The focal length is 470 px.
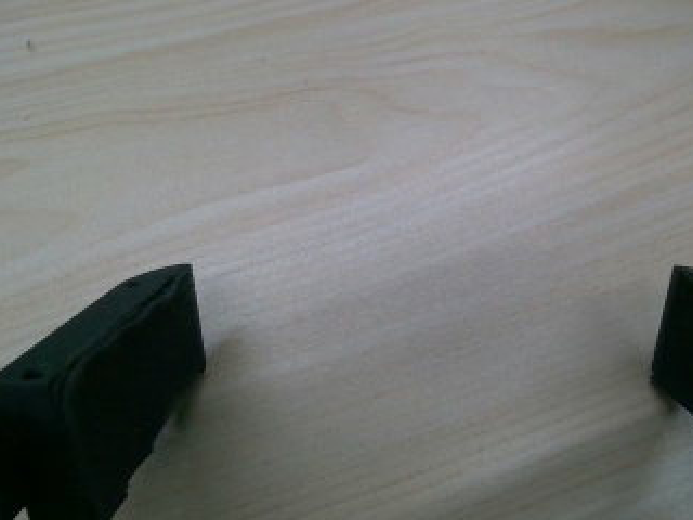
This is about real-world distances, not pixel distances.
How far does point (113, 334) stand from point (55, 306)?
0.180 feet

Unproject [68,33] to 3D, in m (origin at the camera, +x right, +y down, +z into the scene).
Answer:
(-0.084, -0.069, 0.150)

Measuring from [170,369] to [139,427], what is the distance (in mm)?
10

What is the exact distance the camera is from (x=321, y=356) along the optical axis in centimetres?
9.8

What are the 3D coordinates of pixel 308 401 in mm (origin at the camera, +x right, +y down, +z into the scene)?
(-7, 28, 95)

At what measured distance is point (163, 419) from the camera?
7.5 centimetres

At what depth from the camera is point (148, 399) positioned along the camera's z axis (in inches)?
2.79

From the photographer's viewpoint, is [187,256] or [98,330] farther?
[187,256]

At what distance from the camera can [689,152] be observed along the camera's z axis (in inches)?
4.44

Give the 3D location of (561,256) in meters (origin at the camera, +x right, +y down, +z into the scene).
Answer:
(0.049, -0.001, 0.103)

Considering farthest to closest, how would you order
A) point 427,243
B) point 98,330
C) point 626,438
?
1. point 427,243
2. point 626,438
3. point 98,330

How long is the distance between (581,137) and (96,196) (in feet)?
0.407

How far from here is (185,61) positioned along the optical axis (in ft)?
0.461

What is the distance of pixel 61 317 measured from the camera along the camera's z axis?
10.8cm

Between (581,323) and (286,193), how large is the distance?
74mm

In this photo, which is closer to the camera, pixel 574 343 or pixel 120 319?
pixel 120 319

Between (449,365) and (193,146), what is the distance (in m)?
0.085

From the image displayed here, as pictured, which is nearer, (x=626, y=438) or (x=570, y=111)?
(x=626, y=438)

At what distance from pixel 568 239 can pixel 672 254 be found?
0.024 metres

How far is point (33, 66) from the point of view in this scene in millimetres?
145

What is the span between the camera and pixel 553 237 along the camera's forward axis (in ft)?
0.347

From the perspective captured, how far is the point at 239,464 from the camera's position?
0.091 m

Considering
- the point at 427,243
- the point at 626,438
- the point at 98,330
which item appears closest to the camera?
the point at 98,330
